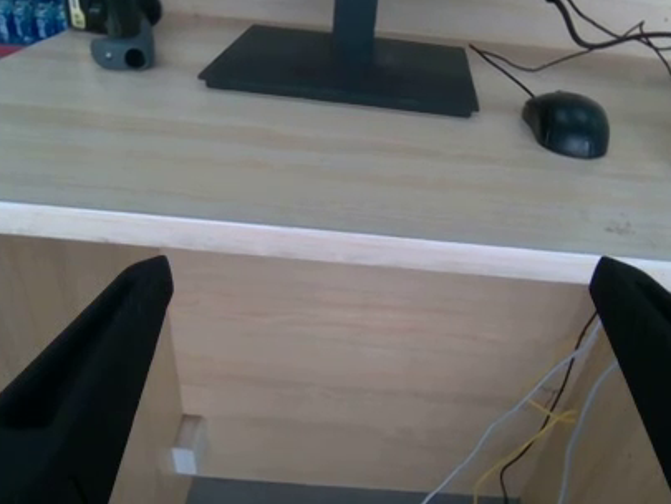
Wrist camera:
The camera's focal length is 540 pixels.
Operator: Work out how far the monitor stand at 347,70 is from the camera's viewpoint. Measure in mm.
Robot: 458 mm
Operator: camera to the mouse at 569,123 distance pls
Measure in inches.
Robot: 14.5 in
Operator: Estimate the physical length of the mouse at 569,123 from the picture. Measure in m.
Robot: 0.067 m
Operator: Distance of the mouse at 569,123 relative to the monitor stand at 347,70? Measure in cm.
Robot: 19.1 cm
